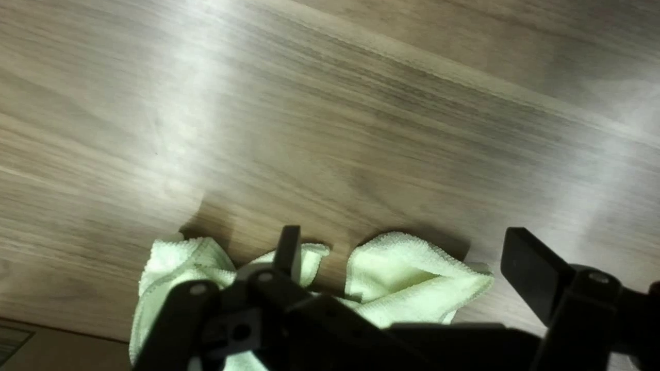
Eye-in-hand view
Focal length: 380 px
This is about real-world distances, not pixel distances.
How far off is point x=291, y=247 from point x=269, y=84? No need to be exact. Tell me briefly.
~16 centimetres
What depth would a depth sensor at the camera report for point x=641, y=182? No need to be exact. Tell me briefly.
It's 29 centimetres away.
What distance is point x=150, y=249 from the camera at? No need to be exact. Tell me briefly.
Its depth is about 31 centimetres.
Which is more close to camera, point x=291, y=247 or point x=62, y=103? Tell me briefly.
Point x=291, y=247, it seems.
